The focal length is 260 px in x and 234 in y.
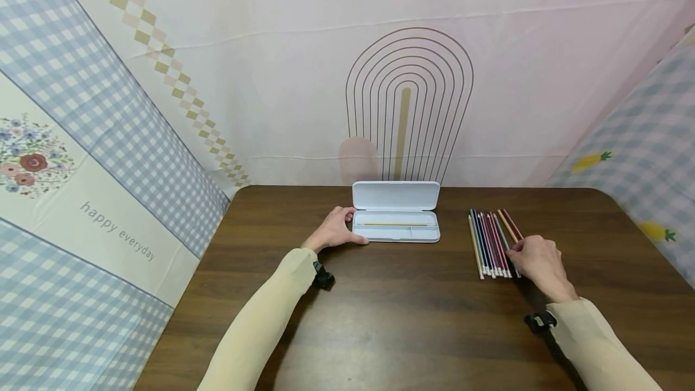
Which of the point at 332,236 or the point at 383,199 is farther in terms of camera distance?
the point at 383,199

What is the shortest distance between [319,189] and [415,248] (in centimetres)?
33.1

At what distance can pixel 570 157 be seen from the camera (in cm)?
60.4

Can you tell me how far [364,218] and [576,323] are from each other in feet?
1.377

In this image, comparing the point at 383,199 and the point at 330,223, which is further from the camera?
the point at 383,199

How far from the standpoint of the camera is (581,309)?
37.0 centimetres

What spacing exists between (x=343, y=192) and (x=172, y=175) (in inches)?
16.47

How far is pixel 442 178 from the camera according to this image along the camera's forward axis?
0.690 m

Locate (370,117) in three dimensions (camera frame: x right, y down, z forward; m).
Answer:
(0.054, -0.188, 0.564)

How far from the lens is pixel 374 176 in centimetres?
70.7

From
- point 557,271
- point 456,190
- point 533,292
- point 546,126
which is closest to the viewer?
point 557,271

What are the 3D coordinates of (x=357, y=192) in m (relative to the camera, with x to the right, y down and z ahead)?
(0.029, -0.010, 0.629)

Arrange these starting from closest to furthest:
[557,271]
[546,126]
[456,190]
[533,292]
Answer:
[557,271], [533,292], [546,126], [456,190]

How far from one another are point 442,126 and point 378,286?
1.320 ft

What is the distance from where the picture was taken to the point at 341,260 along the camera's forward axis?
22.88 inches

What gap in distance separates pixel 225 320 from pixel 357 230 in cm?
34.0

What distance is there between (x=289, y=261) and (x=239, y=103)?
37.4cm

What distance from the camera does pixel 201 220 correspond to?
0.604 m

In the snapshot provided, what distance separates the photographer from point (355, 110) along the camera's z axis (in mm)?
554

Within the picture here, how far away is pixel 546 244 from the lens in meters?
0.468

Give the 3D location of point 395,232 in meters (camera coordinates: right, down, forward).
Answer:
(0.117, 0.097, 0.610)

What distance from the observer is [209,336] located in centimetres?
48.5

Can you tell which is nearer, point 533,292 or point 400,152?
point 533,292
